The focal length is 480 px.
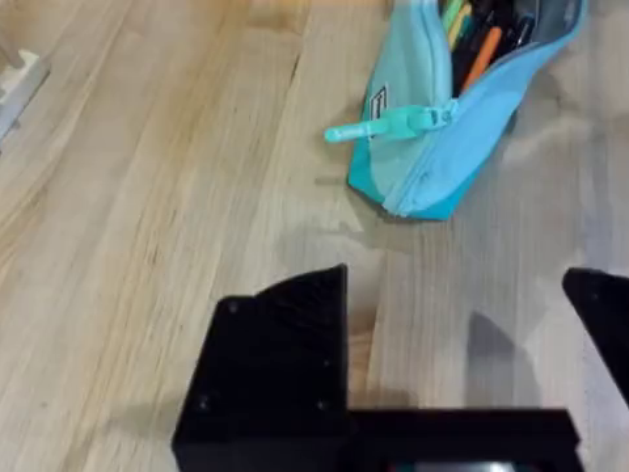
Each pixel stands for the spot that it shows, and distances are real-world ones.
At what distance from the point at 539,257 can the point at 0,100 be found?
1.244 feet

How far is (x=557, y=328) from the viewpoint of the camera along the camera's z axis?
0.994 ft

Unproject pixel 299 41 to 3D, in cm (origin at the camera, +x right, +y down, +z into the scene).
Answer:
(-1.1, -15.5, 38.3)

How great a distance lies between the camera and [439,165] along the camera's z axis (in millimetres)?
289

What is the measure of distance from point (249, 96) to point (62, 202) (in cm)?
14.7

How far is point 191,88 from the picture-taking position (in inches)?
14.27

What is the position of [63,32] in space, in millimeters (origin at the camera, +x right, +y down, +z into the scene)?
(-189, -154, 378)

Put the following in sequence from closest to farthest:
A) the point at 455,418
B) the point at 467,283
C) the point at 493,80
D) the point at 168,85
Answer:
the point at 455,418 → the point at 493,80 → the point at 467,283 → the point at 168,85

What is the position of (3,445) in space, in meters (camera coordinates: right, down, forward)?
(-0.169, 0.114, 0.272)

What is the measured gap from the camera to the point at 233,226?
0.32m

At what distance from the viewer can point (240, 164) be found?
0.34m

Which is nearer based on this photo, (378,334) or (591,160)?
(378,334)

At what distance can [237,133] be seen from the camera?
13.78 inches

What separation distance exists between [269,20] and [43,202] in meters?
0.22

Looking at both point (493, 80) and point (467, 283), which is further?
point (467, 283)

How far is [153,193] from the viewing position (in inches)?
13.01

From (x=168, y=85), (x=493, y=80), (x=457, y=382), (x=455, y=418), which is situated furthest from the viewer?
(x=168, y=85)

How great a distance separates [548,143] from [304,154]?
0.615 feet

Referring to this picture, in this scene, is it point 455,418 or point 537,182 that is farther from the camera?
point 537,182

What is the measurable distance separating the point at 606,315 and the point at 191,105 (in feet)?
0.98

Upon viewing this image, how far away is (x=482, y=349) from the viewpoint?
297 mm

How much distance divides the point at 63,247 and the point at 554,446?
1.003ft

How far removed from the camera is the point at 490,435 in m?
0.10
